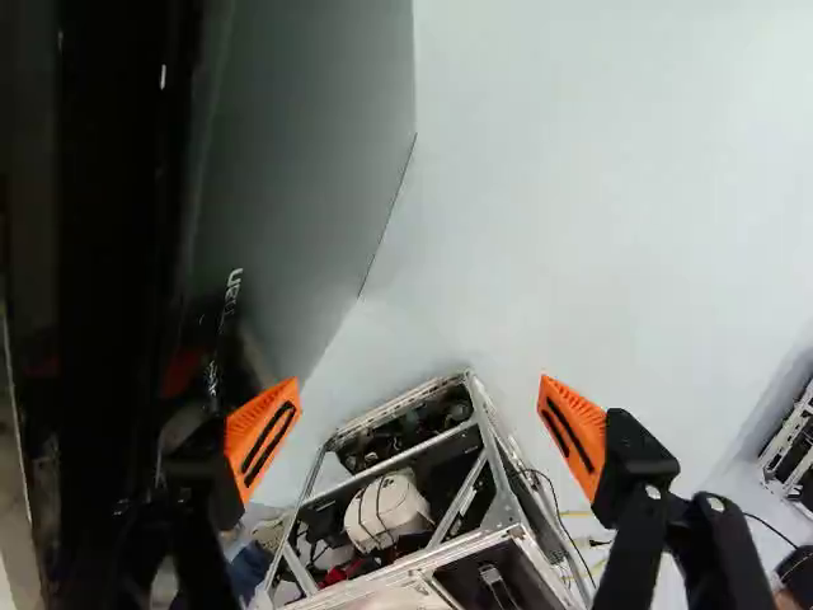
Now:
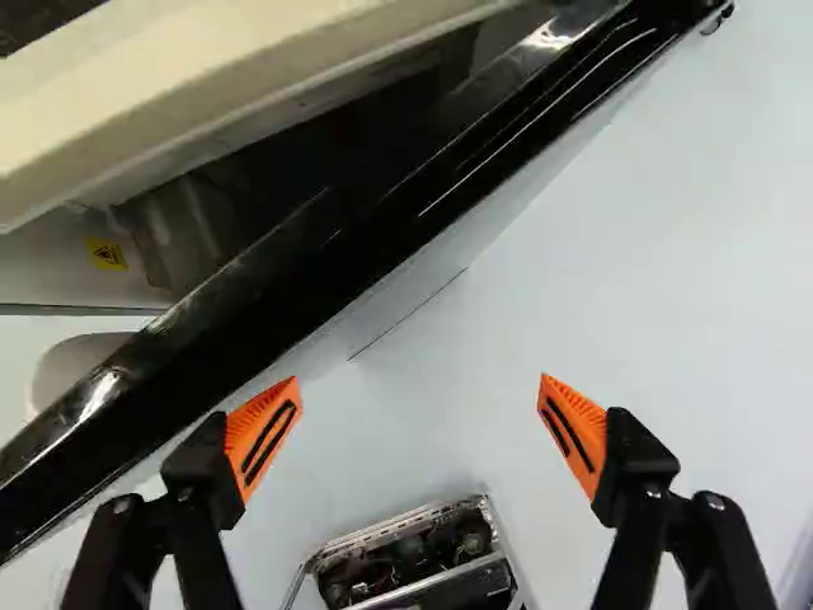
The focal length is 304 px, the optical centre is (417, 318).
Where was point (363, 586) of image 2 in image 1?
[373, 455]
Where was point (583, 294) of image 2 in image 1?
[559, 145]
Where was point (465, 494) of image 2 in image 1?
[451, 373]
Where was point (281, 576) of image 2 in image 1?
[310, 456]
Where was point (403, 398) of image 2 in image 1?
[376, 299]
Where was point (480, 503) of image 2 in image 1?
[463, 380]
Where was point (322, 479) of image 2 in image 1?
[320, 381]
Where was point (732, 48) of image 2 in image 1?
out of view
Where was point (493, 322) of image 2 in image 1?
[456, 200]
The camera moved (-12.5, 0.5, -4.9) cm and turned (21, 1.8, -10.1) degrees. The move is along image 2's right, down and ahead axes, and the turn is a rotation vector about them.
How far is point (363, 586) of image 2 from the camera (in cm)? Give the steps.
Same point in image 1: (373, 455)
Lens distortion: small
Without the rotation = (373, 455) rotated by (-21, -1.8, 10.1) degrees = (307, 610)
Shift in x = 307 - 363 = -56 px
Pixels from centre = 307 - 417 = -110 px
Depth = (focal length * move right - pixels from centre * move ahead) / shift = (304 * (-12.5) - (-110) * (-4.9)) / (-56) = (-3800 - 539) / (-56) = -4339 / (-56) = 77.5 cm
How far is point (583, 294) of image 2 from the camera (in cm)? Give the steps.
Same point in image 1: (559, 145)
Lens distortion: small
Without the rotation = (559, 145) rotated by (-21, -1.8, 10.1) degrees = (548, 295)
Shift in x = 548 - 583 = -35 px
Pixels from centre = 548 - 417 = 131 px
Depth = (focal length * move right - pixels from centre * move ahead) / shift = (304 * (-12.5) - 131 * (-4.9)) / (-35) = (-3800 - (-641.9)) / (-35) = -3158.1 / (-35) = 90.2 cm
